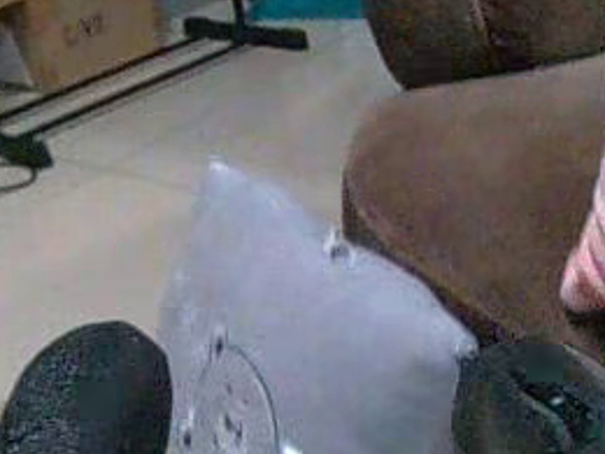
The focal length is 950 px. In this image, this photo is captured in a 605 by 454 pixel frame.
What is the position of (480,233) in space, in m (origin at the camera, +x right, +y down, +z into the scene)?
(0.094, 0.005, 0.512)

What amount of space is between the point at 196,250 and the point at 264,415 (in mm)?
151

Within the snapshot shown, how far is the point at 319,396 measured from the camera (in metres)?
0.422

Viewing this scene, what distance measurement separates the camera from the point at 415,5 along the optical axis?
67.0 centimetres

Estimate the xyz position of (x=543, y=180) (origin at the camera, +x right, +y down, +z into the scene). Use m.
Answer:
(0.126, -0.024, 0.514)

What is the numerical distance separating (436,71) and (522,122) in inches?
5.30

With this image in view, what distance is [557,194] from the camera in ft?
1.644

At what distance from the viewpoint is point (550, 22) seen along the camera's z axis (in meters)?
0.682

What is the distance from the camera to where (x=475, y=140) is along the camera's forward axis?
57.9cm

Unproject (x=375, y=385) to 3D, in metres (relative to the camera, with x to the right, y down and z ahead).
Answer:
(0.031, 0.068, 0.405)

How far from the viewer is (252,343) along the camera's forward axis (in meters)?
0.466

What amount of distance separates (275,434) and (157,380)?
337 mm

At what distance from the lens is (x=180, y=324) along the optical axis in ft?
1.755

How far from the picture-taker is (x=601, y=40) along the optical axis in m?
0.714

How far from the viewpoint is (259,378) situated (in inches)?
17.85

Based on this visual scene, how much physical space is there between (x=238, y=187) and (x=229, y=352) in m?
0.136

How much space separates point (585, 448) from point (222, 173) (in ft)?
1.775
